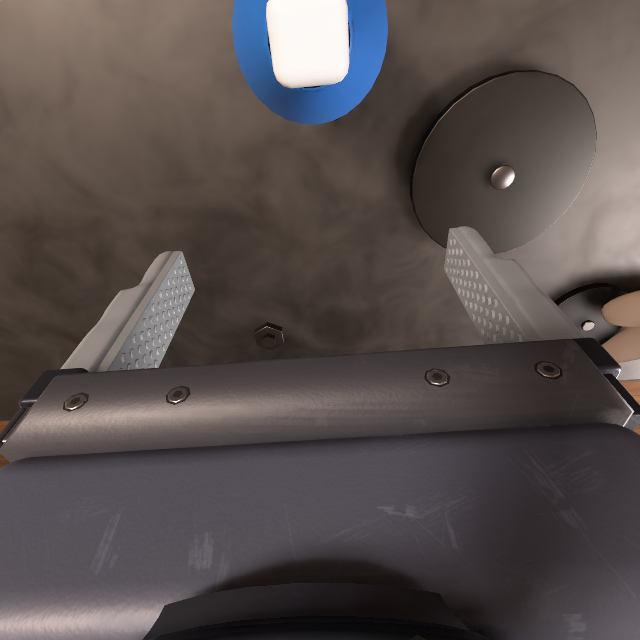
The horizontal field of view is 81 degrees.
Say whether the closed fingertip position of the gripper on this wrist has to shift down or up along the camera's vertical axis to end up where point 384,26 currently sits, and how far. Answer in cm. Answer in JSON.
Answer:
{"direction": "up", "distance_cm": 10.4}

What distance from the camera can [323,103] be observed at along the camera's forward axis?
6.84 inches

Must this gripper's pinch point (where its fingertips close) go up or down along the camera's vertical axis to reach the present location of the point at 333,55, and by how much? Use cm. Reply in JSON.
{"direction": "up", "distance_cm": 6.6}

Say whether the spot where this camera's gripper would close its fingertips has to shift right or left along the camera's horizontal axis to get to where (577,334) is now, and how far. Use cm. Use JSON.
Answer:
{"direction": "right", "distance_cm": 6.8}

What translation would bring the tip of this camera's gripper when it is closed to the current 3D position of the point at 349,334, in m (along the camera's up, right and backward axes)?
(-0.042, 0.034, -0.243)

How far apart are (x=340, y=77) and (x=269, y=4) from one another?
0.03 m

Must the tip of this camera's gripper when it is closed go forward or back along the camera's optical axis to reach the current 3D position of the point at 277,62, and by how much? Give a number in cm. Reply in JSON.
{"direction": "back", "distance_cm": 2.9}

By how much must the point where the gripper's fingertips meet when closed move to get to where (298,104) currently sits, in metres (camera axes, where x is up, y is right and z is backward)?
(0.074, -0.008, -0.012)

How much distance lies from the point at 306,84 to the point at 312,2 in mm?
23

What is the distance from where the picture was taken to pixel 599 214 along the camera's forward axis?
32.6cm

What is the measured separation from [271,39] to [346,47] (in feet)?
0.09

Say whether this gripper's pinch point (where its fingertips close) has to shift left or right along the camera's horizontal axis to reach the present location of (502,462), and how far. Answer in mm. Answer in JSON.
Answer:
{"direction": "right", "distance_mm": 29}

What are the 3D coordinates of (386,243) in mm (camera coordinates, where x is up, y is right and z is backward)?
(69, 60, -340)

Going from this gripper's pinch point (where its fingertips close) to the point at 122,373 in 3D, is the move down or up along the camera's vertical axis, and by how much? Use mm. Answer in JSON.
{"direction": "down", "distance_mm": 37}

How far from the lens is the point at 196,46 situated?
0.25 m

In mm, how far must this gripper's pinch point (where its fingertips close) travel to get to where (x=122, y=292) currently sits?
76

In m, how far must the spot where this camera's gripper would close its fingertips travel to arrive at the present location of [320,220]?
0.17

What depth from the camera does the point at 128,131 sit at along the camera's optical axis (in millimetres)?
282

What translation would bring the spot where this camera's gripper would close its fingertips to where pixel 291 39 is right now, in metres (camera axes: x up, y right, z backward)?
(0.070, -0.008, 0.034)

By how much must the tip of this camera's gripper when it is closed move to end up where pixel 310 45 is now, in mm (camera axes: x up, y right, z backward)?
(69, -1, 33)
